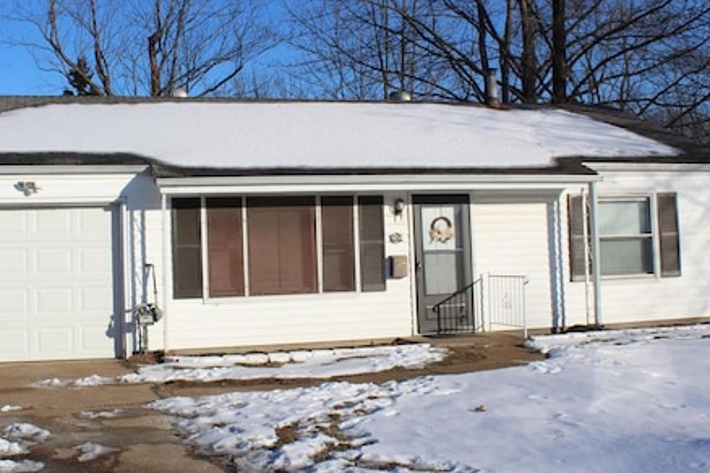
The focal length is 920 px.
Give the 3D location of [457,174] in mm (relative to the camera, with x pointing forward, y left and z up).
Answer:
(12960, -1435, 876)

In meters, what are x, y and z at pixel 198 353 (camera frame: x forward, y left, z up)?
(12.08, 2.06, -1.55)

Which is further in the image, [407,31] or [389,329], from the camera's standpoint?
[407,31]

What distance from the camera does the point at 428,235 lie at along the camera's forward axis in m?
13.6

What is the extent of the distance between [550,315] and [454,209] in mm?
2217

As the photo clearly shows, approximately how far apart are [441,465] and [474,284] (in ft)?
24.4

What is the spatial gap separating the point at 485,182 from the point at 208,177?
156 inches

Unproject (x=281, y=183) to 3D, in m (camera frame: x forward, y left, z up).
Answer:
(12.15, 0.98, 0.70)

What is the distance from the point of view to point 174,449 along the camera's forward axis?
723 centimetres

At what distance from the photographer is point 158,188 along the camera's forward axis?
39.0ft

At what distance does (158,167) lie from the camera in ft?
39.1

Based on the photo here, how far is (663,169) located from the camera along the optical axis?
48.2ft

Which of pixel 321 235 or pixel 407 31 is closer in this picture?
pixel 321 235

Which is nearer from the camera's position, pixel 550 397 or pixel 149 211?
pixel 550 397

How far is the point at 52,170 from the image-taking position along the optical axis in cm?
1180

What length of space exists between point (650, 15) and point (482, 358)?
15.6 meters

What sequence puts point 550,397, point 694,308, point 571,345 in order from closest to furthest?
point 550,397 → point 571,345 → point 694,308

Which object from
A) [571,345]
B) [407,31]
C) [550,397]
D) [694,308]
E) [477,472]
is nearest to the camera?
[477,472]

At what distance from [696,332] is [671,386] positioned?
16.1 feet

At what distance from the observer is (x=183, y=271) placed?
1228 cm

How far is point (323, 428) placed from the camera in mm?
7750

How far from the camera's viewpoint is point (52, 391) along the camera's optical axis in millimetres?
9857

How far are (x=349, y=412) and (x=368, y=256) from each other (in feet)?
16.3
